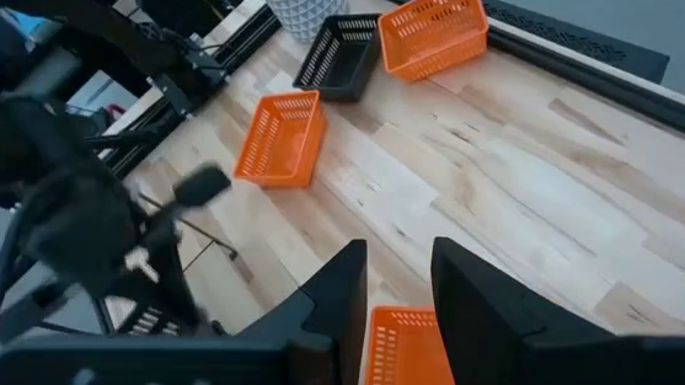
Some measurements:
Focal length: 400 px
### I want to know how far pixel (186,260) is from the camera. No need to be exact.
665 millimetres

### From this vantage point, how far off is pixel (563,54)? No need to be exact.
520 millimetres

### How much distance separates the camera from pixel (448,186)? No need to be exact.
524 millimetres

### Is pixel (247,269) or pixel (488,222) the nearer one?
pixel (488,222)

